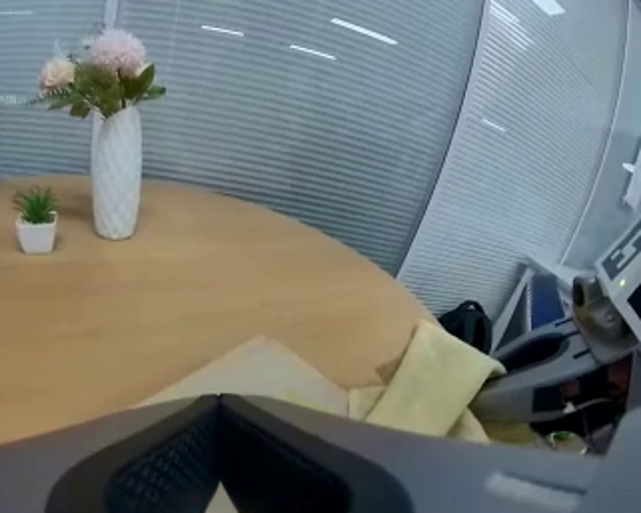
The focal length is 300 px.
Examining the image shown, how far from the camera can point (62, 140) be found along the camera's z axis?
59.1cm

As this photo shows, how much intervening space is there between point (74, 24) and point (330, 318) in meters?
0.927

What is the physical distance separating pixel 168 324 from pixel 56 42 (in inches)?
33.01

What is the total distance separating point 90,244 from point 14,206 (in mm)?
219

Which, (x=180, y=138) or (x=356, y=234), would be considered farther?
(x=356, y=234)

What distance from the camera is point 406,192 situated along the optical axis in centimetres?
106.2

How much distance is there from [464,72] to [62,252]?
1221 millimetres

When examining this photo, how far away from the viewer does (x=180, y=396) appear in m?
0.169

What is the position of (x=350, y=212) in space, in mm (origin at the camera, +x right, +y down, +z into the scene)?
(101, -144, 1020)

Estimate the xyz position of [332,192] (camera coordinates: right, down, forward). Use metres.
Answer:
(0.042, -0.201, 0.966)

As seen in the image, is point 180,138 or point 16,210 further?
point 180,138

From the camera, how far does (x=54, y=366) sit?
176mm

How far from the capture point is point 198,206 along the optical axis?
0.634 meters

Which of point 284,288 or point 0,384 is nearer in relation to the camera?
point 0,384

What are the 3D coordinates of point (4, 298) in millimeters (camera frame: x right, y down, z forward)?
(-319, 47, 199)

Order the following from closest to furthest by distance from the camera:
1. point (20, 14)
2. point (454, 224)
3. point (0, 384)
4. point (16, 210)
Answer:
point (0, 384) → point (16, 210) → point (20, 14) → point (454, 224)

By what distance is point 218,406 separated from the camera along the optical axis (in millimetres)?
94

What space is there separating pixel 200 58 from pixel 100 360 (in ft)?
2.562

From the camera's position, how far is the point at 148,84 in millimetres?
325

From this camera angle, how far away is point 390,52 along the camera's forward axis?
0.836m

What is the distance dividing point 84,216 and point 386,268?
101.4cm

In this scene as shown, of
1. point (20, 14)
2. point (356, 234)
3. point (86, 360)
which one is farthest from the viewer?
point (356, 234)

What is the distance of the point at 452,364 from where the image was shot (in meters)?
0.219
